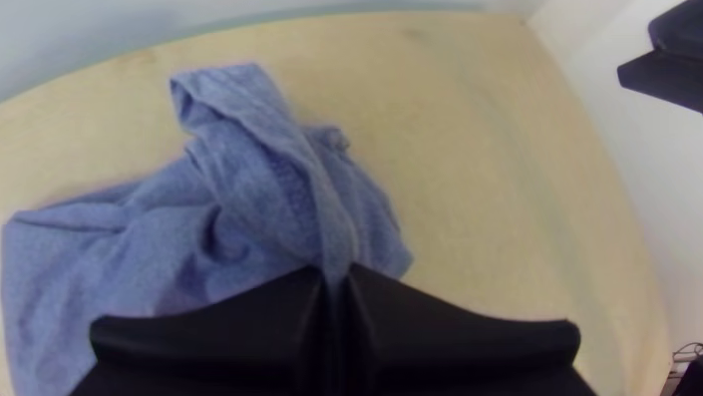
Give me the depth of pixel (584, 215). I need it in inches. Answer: 14.8 in
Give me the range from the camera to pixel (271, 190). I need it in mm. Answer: 112 mm
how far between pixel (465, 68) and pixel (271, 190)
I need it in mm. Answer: 353 mm
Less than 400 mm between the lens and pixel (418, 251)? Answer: yep
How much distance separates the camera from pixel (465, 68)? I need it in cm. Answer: 38.3 cm
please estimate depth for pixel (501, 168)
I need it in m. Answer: 0.344 m
